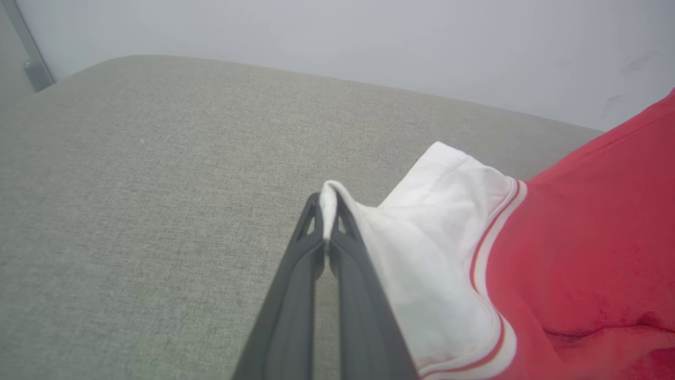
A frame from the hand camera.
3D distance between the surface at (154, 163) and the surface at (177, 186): 0.04 m
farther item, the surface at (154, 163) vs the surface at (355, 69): the surface at (355, 69)
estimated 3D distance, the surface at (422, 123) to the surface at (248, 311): 0.29 m
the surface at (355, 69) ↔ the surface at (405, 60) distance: 0.12 m
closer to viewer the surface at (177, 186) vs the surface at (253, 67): the surface at (177, 186)
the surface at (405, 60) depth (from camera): 0.59 m
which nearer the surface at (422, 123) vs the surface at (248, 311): the surface at (248, 311)
